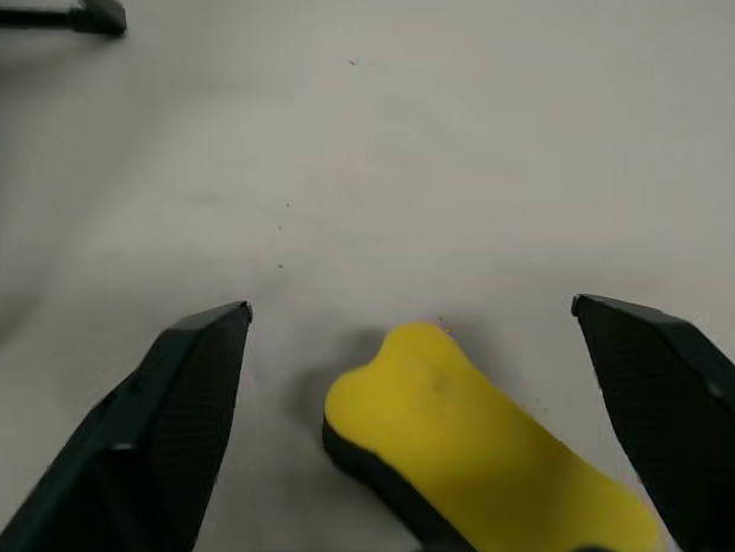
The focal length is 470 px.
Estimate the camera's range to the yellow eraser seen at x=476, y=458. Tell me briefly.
The depth is 10.5cm.
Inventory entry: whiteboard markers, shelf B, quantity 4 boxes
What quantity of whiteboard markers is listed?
4 boxes
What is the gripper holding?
Nothing, its jaws are open
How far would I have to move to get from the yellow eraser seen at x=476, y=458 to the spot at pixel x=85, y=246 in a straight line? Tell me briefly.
That's roughly 12.4cm.
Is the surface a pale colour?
Yes, it's pale grey
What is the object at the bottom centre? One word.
Eraser
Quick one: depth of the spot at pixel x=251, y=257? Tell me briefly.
It's 14.9cm away.
